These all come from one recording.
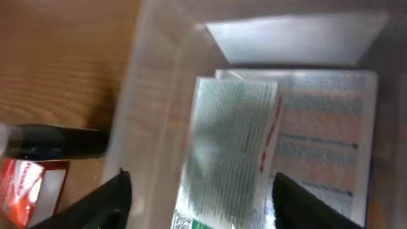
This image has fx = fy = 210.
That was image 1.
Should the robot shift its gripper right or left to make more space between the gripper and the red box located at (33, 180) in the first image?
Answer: Right
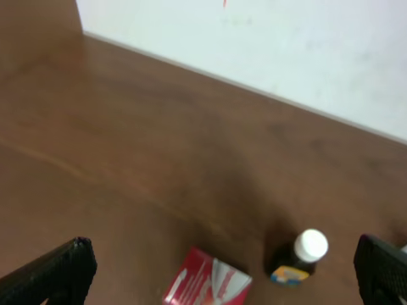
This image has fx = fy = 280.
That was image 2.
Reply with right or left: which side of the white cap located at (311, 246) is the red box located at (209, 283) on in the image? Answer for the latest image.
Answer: Left
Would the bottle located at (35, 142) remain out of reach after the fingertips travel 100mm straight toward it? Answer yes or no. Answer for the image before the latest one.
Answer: Yes
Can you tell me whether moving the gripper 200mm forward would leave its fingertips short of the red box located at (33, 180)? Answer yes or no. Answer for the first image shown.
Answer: No
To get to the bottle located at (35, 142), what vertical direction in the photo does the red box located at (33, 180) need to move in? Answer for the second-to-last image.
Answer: Up
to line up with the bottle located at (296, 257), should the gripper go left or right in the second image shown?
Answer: Right
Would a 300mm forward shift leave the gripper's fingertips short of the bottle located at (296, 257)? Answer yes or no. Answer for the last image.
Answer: No
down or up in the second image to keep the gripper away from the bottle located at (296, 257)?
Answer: Up
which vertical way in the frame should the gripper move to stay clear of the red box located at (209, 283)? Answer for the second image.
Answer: Up
